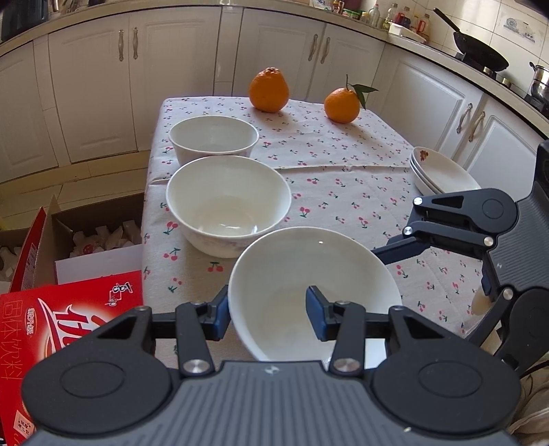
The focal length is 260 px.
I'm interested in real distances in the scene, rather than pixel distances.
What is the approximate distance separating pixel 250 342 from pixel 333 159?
348 millimetres

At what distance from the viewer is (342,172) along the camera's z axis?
377 mm

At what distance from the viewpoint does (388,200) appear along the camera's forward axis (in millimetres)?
350

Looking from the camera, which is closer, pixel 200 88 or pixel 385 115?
pixel 200 88

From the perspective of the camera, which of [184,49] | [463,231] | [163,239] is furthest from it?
[184,49]

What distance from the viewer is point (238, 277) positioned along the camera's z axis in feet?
0.486

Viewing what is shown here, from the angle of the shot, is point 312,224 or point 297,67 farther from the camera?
point 297,67

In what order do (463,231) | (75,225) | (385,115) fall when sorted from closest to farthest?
(463,231) < (75,225) < (385,115)

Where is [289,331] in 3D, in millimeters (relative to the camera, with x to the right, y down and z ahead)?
(12, 69, 166)

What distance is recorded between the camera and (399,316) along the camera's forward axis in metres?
0.085

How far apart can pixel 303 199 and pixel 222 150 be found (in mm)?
131

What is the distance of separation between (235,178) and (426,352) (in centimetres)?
24.0

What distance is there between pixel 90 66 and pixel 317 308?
118.8 centimetres

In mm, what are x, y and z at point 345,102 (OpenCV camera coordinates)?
(156, -273, 481)

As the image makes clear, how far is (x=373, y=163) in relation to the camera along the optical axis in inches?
16.59

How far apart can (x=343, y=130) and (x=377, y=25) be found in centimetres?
122.6

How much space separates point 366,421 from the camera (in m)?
0.037

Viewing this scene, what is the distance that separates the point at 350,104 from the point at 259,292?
478mm

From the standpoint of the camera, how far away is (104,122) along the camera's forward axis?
0.903 metres

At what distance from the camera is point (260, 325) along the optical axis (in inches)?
6.22

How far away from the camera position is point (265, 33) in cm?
85.3

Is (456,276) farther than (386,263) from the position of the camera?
Yes

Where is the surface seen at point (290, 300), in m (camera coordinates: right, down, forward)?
(0.013, 0.050, 0.179)
